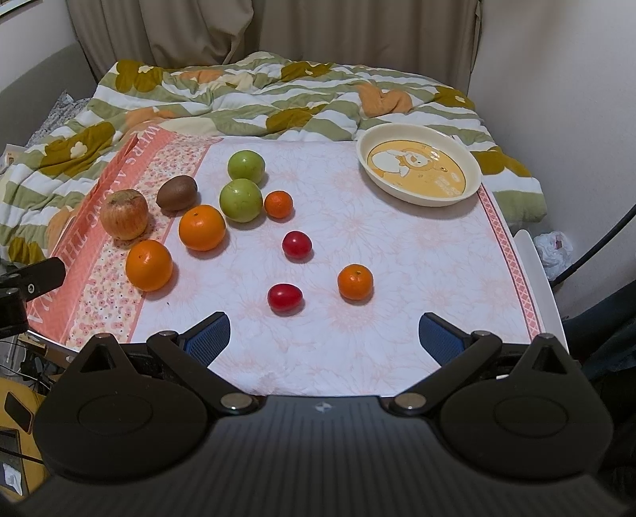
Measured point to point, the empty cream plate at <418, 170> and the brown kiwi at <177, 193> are 365 mm apart.
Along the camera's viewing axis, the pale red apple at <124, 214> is 315 mm out.
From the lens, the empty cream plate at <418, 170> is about 449 mm away.
